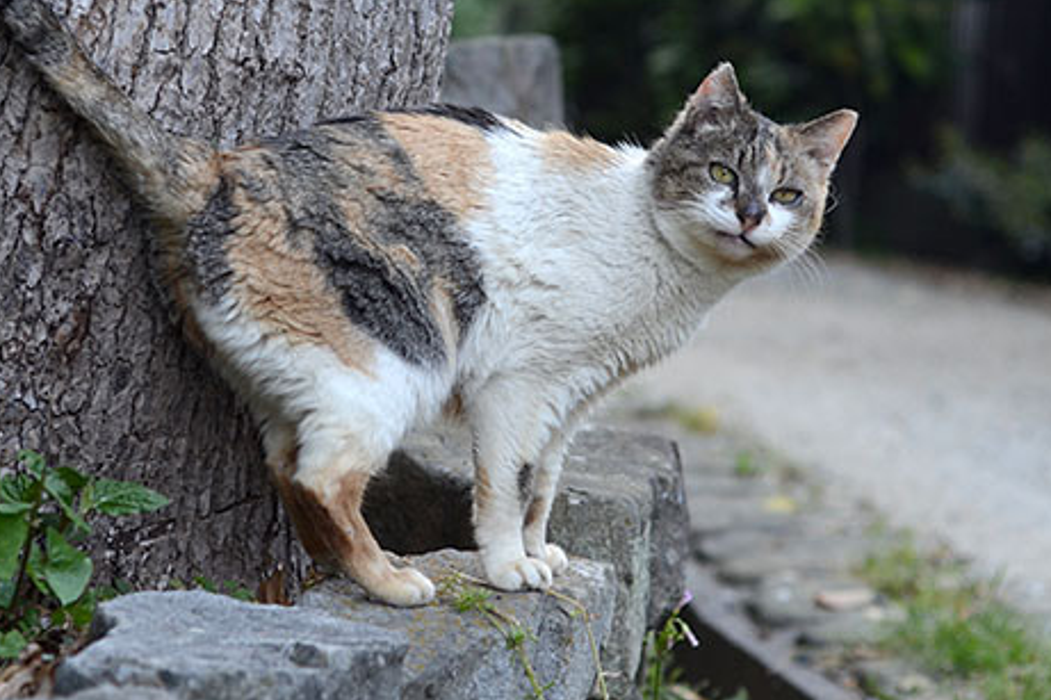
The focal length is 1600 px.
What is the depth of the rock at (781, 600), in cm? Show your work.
Endpoints: (748, 608), (820, 609)
Real size ~ 23.9 cm
Size in the image = sqrt((820 - 748)**2 + (609 - 608)**2) = 72 px
Distance from the camera = focal length * real size / size in the image = 1600 * 23.9 / 72 = 531.1 cm
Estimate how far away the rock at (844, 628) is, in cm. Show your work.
Endpoints: (803, 629), (885, 624)
Real size ~ 25.7 cm
Size in the image = sqrt((885 - 803)**2 + (629 - 624)**2) = 82 px
Distance from the camera = focal length * real size / size in the image = 1600 * 25.7 / 82 = 501.5 cm
